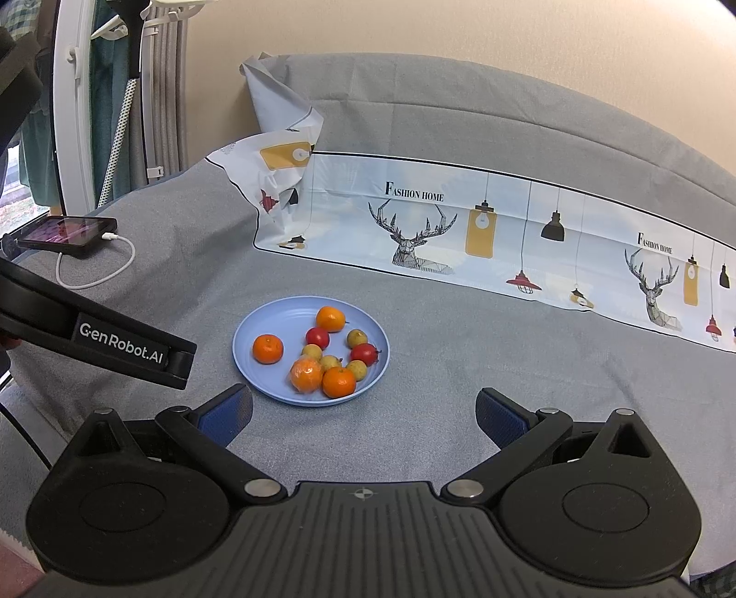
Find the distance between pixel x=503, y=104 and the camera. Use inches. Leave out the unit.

23.0

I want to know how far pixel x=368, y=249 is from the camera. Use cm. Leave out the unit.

68.8

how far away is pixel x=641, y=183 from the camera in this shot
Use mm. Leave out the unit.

562

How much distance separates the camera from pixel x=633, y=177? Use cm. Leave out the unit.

56.4

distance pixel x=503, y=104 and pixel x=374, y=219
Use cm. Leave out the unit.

38.1

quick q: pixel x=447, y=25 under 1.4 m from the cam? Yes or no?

Yes.

